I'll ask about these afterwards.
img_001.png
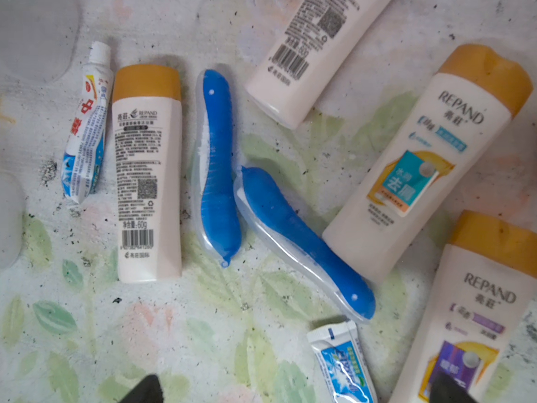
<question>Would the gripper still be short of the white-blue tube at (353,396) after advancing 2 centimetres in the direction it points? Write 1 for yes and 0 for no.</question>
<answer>1</answer>
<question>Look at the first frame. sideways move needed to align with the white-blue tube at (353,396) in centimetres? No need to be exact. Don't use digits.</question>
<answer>three centimetres to the right</answer>
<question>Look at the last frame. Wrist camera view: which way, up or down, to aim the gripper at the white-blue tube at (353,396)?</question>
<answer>down</answer>
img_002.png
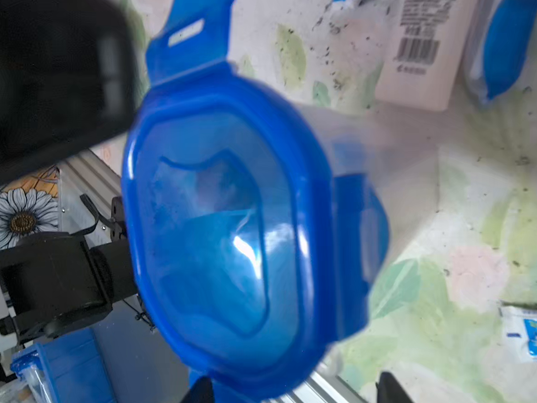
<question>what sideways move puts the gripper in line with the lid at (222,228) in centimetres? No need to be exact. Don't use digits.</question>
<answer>two centimetres to the left</answer>
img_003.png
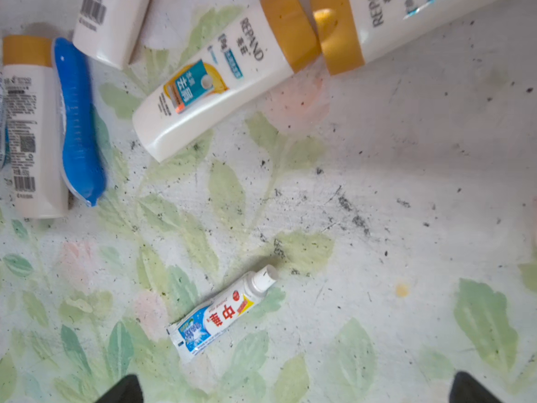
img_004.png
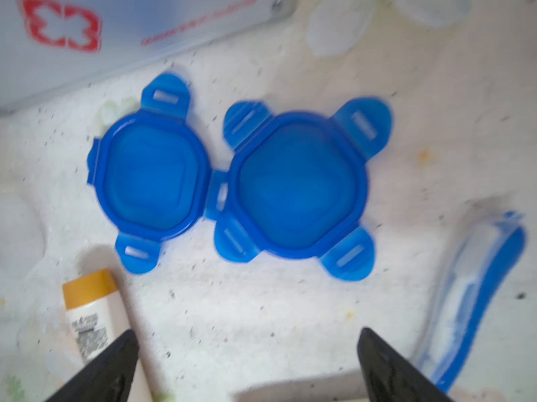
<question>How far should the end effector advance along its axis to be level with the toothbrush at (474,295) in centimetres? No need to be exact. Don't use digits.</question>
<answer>three centimetres</answer>
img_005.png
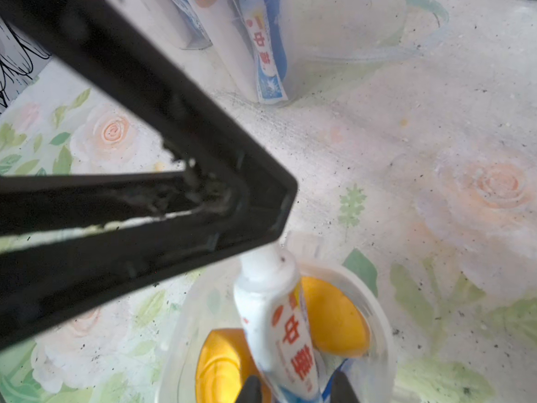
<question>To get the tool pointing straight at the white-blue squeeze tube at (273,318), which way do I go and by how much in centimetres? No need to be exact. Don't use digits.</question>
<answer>one centimetre to the left, then two centimetres up</answer>
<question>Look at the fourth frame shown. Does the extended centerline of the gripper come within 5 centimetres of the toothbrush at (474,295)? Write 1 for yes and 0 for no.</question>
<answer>0</answer>
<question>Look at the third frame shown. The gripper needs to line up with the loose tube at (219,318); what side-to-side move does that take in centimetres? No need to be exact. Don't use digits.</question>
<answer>five centimetres to the left</answer>
